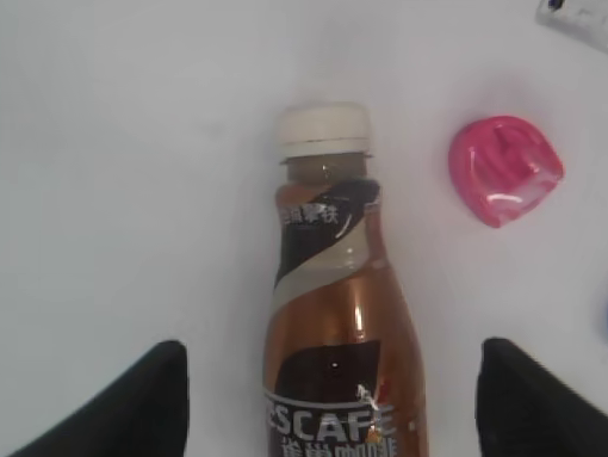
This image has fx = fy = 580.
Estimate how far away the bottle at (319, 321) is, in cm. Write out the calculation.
Real size: about 4.7 cm
Endpoints: (270, 324), (408, 316)
Size in pixels = sqrt((408 - 270)^2 + (324 - 316)^2) = 138 px
Depth = focal length * real size / size in pixels = 580 * 4.7 / 138 = 19.8 cm
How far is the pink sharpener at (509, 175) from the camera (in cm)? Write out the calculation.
Real size: about 4.2 cm
Endpoints: (471, 124), (534, 208)
Size in pixels = sqrt((534 - 471)^2 + (208 - 124)^2) = 105 px
Depth = focal length * real size / size in pixels = 580 * 4.2 / 105 = 23.2 cm
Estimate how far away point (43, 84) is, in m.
0.22
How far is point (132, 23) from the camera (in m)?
0.22
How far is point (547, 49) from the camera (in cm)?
23.9
